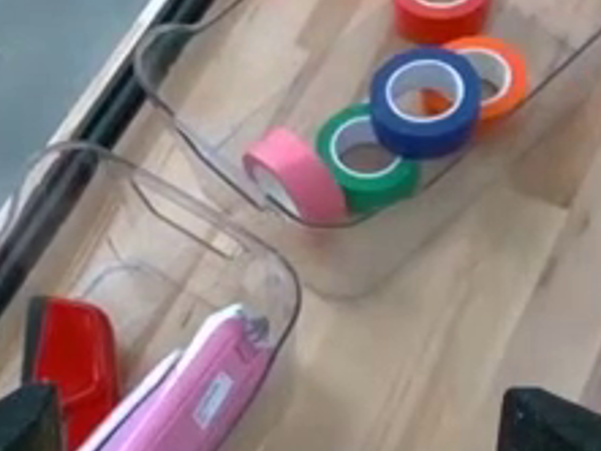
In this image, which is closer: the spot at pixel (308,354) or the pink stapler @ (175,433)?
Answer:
pink stapler @ (175,433)
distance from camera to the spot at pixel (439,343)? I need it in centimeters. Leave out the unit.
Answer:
48.8
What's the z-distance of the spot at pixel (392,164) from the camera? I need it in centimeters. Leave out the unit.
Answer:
51.7
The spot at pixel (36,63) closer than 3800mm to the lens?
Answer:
yes
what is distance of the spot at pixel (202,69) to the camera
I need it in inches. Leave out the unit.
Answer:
23.6
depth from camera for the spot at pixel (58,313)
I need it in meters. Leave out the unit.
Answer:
0.463
